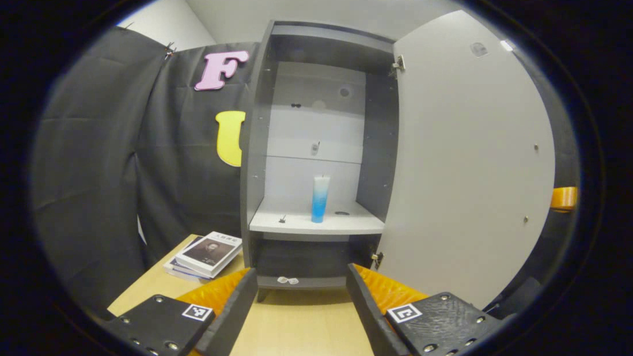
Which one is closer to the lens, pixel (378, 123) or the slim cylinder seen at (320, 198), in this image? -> Going with the slim cylinder seen at (320, 198).
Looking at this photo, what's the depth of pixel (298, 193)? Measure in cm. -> Depth: 69.8cm.
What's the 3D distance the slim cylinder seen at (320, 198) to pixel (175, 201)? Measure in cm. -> They're about 82.2cm apart.
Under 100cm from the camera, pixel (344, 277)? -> Yes
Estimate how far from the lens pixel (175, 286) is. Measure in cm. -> Looks like 40.4cm.
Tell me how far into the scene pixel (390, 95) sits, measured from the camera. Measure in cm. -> 47.7cm or so.
